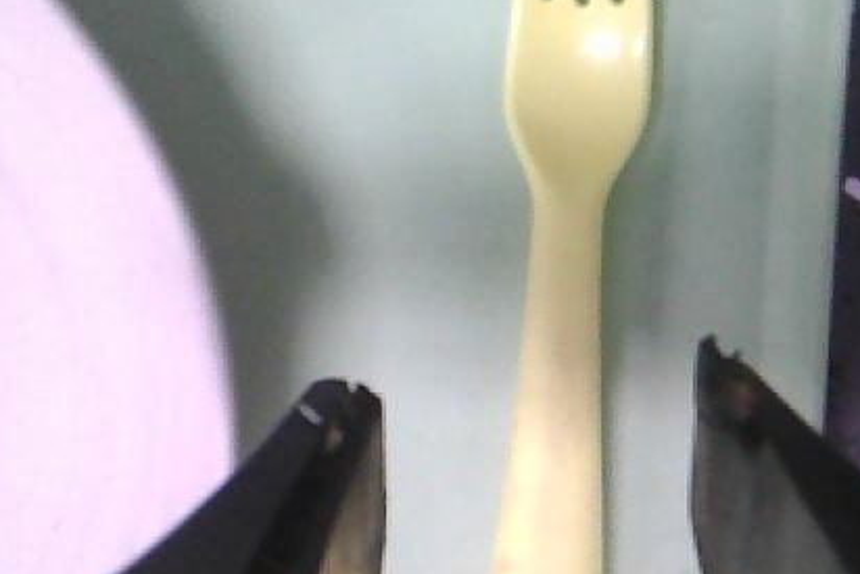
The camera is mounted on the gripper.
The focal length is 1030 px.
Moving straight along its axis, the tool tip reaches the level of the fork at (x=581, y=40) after 80 millimetres.
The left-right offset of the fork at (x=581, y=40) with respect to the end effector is 9 millimetres to the right.
